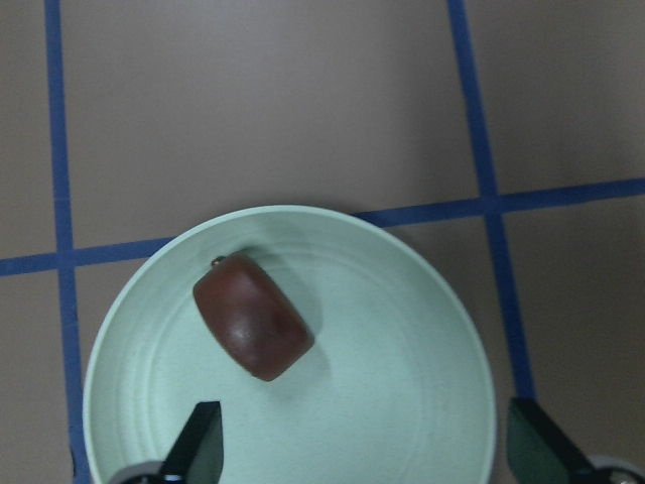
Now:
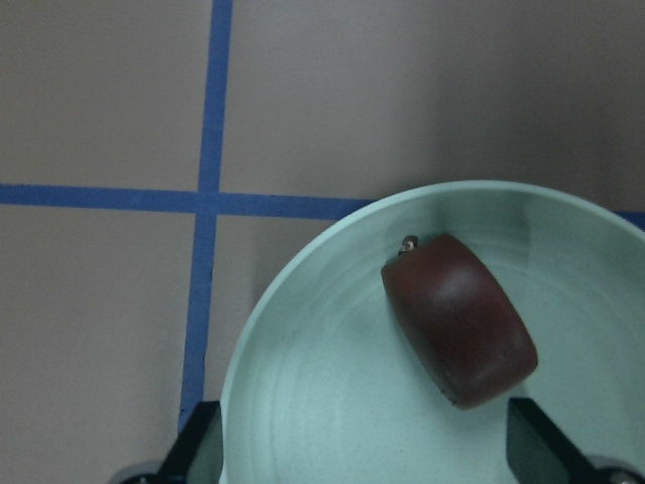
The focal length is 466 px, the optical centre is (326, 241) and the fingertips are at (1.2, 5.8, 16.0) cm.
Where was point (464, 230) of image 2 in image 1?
[260, 244]
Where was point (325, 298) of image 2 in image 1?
[163, 317]
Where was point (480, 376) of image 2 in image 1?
[260, 357]
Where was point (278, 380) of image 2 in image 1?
[137, 388]
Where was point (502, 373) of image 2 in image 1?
[281, 351]
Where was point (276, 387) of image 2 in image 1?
[136, 393]
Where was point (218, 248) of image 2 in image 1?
[79, 293]
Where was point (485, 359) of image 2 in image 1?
[264, 344]
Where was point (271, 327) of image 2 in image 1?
[119, 347]
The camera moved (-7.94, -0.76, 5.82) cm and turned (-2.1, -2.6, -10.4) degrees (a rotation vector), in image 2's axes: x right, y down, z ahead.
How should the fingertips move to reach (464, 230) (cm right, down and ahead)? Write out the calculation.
Match in image 1: (260, 244)
Lens distortion: small
With the camera's turn undone = (260, 244) rotated by (2.1, 2.6, 10.4) degrees = (283, 217)
Shift in x = 283 - 464 = -181 px
Pixels from centre = 283 - 326 = -43 px
Depth = (focal length * move right - pixels from centre * move ahead) / shift = (466 * (-7.94) - (-43) * 5.82) / (-181) = (-3700.04 - (-250.26)) / (-181) = -3449.78 / (-181) = 19.1 cm
Right of the camera = (x - centre x) * depth / focal length = (464 - 326) * 19.1 / 466 = 5.7 cm
Down from the camera = (y - centre y) * depth / focal length = (230 - 241) * 19.1 / 466 = -0.5 cm
From the fingertips = (right, down, depth) - fingertips = (5.7, -0.5, 19.1) - (1.2, 5.8, 16.0) = (4.5, -6.3, 3.1) cm
Between the fingers? no
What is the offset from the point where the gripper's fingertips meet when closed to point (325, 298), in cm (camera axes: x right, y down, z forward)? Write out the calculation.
Match in image 1: (163, 317)
Lens distortion: small
With the camera's turn undone = (163, 317) rotated by (2.1, 2.6, 10.4) degrees = (178, 271)
Shift in x = 178 - 325 = -147 px
Pixels from centre = 178 - 326 = -148 px
Depth = (focal length * move right - pixels from centre * move ahead) / shift = (466 * (-7.94) - (-148) * 5.82) / (-147) = (-3700.04 - (-861.36)) / (-147) = -2838.68 / (-147) = 19.3 cm
Right of the camera = (x - centre x) * depth / focal length = (325 - 326) * 19.3 / 466 = 0.0 cm
Down from the camera = (y - centre y) * depth / focal length = (298 - 241) * 19.3 / 466 = 2.4 cm
From the fingertips = (right, down, depth) - fingertips = (0.0, 2.4, 19.3) - (1.2, 5.8, 16.0) = (-1.2, -3.4, 3.3) cm
Between the fingers? no
